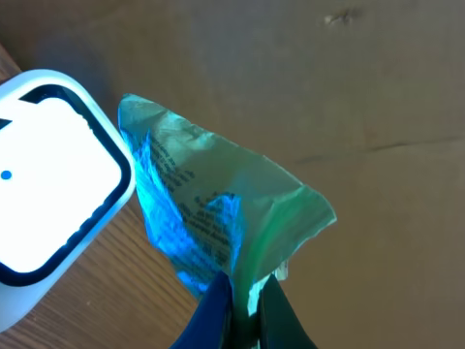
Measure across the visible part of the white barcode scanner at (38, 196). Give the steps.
Actual size: about 11.6 cm
Edges: (38, 70), (38, 301)
Size in the image = 301 - 70 = 231 px
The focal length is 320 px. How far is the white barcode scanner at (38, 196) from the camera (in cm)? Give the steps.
Distance = focal length * actual size / size in the image = 320 * 11.6 / 231 = 16.1 cm
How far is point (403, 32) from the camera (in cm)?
19.4
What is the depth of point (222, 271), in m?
0.089
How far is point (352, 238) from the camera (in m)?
0.330
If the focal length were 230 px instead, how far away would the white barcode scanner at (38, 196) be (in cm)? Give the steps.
Distance = focal length * actual size / size in the image = 230 * 11.6 / 231 = 11.5 cm
